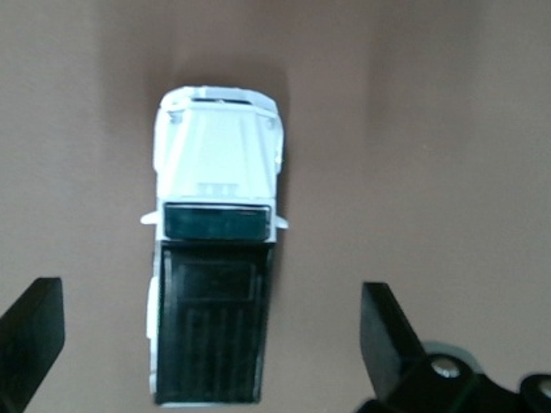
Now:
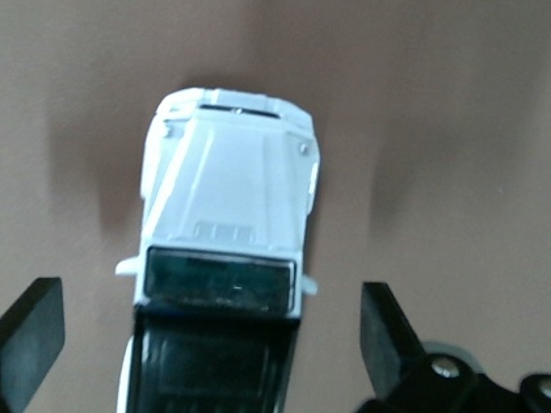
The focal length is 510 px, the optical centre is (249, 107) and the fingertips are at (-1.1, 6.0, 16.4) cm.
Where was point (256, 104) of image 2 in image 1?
[233, 95]
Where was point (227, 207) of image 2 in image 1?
[219, 171]
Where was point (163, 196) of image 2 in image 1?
[171, 166]
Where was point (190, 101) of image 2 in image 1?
[185, 96]
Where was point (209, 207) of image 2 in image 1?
[205, 172]
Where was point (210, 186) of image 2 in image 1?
[205, 157]
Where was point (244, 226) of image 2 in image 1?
[232, 183]
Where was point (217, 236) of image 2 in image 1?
[212, 192]
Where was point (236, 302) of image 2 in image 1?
[229, 235]
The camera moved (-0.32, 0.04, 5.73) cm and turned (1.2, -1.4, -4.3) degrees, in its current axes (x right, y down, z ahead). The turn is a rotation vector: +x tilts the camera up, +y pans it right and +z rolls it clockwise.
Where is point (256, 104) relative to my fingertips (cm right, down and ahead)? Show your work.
In image 1: (233, 95)
Lens distortion: small
Corrected for the turn = (233, 95) rotated by (-1.2, 1.4, 4.3) degrees = (246, 105)
Parallax in x = 246 − 256 = -10 px
Pixels from centre = 246 − 249 = -3 px
Depth = (focal length × move right − pixels from centre × move ahead) ÷ parallax = (510 × (-0.32) − (-3) × 5.73) ÷ (-10) = (-163.2 − (-17.19)) ÷ (-10) = -146.01 ÷ (-10) = 14.6 cm
Right of the camera = (x − centre x) × depth ÷ focal length = (256 − 249) × 14.6 ÷ 510 = 0.2 cm
Down from the camera = (y − centre y) × depth ÷ focal length = (104 − 107) × 14.6 ÷ 510 = -0.1 cm
Offset = (right, down, depth) − fingertips = (0.2, -0.1, 14.6) − (-1.1, 6.0, 16.4) = (1.3, -6.1, -1.8) cm
Between the fingers? no
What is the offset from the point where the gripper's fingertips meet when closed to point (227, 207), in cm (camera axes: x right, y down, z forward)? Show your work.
In image 1: (219, 171)
Lens distortion: small
Corrected for the turn = (219, 171) rotated by (-1.2, 1.4, 4.3) degrees = (226, 180)
Parallax in y = 180 − 207 = -27 px
Pixels from centre = 180 − 107 = 73 px
Depth = (focal length × move down − pixels from centre × move ahead) ÷ parallax = (510 × 0.04 − 73 × 5.73) ÷ (-27) = (20.4 − 418.29) ÷ (-27) = -397.89 ÷ (-27) = 14.7 cm
Right of the camera = (x − centre x) × depth ÷ focal length = (227 − 249) × 14.7 ÷ 510 = -0.6 cm
Down from the camera = (y − centre y) × depth ÷ focal length = (207 − 107) × 14.7 ÷ 510 = 2.9 cm
Offset = (right, down, depth) − fingertips = (-0.6, 2.9, 14.7) − (-1.1, 6.0, 16.4) = (0.5, -3.1, -1.7) cm
Between the fingers? no
